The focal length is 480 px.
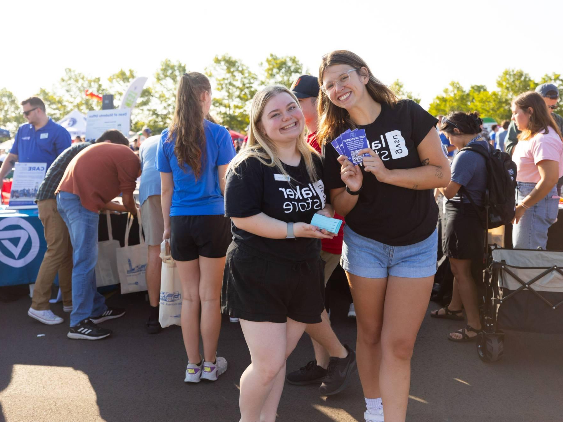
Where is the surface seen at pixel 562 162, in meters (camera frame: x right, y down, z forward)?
(2.30, -0.40, 4.02)

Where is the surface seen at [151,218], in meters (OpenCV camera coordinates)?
(-1.10, 0.07, 4.09)

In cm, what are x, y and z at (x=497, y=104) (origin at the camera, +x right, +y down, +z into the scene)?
(1886, -931, 4272)

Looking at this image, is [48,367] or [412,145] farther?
[48,367]

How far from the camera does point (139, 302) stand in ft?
16.4

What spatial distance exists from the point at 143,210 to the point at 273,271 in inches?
95.2

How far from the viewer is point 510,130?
575cm

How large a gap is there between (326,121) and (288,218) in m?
0.58

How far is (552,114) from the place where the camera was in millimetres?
4921

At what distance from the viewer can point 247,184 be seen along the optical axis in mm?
1995

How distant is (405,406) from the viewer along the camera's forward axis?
2.25 m

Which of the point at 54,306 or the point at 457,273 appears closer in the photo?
the point at 457,273

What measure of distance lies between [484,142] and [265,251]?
2.39 metres

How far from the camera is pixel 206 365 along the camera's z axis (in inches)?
126

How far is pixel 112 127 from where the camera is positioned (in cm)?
645

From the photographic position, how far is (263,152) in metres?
2.10

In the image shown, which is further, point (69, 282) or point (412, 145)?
point (69, 282)

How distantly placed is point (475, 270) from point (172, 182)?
8.19 ft

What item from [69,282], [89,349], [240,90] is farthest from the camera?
[240,90]

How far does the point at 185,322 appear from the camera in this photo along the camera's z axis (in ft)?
10.3

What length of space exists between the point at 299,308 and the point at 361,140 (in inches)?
30.6

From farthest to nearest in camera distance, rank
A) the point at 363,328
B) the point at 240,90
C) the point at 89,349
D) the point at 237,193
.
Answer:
the point at 240,90 > the point at 89,349 > the point at 363,328 > the point at 237,193

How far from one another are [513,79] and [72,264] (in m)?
47.2
